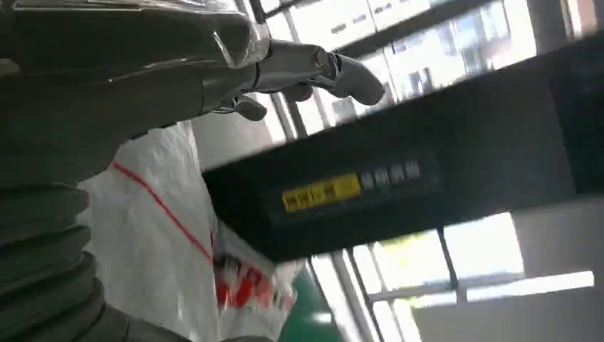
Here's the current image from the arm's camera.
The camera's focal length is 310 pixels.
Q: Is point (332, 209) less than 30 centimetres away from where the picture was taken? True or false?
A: False
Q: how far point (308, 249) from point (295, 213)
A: 4.7 centimetres
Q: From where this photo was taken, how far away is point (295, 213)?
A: 36.8 centimetres
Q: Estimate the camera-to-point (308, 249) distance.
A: 37.2 centimetres
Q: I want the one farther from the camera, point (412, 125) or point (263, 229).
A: Point (263, 229)
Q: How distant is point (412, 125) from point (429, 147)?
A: 2.9 centimetres
